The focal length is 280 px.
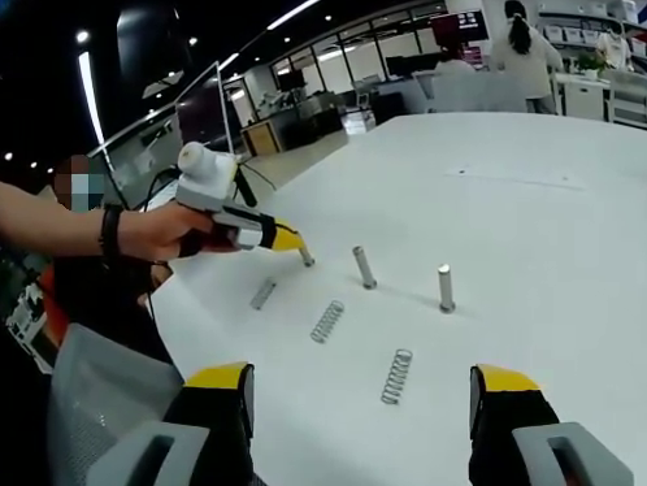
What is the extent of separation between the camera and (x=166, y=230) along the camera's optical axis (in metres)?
0.30

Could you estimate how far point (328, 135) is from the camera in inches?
193.76

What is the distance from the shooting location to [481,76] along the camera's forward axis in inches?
37.80

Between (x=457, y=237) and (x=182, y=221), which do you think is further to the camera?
(x=457, y=237)

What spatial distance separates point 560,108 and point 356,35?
15.109 feet

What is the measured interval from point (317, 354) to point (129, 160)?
6.27m

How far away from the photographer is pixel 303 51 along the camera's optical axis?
5.02 m

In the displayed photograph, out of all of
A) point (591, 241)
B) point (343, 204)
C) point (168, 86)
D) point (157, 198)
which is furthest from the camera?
point (168, 86)

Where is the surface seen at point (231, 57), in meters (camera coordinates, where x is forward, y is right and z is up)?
(4.669, -2.070, 3.905)

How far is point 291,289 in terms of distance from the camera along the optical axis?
38.8cm

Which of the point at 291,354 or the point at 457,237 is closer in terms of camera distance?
the point at 291,354

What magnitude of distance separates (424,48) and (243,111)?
4007 mm

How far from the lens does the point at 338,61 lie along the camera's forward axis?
5011 mm

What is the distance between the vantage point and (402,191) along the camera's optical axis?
1.678ft

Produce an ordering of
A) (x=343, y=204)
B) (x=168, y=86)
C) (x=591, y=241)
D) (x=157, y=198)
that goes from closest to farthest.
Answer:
(x=591, y=241) < (x=343, y=204) < (x=157, y=198) < (x=168, y=86)

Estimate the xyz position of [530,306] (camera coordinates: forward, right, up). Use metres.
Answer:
(0.218, 0.210, -0.065)

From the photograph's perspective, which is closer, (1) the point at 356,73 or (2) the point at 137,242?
(2) the point at 137,242

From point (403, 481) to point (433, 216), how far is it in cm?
36.8

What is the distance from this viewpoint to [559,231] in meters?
0.27

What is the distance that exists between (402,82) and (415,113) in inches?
25.74

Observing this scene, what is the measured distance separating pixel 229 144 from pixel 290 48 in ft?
19.83

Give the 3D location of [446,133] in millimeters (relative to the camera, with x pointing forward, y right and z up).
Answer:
(745, 371, 346)

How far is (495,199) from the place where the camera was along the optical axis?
385 mm
